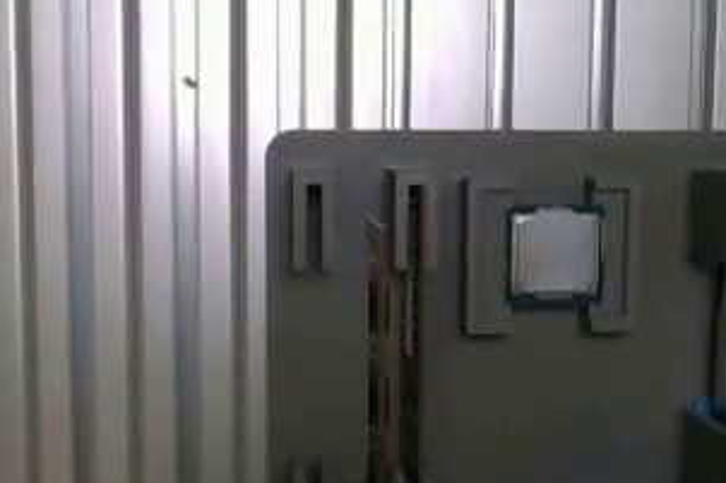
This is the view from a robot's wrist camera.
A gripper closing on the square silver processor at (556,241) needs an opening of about 3 cm.
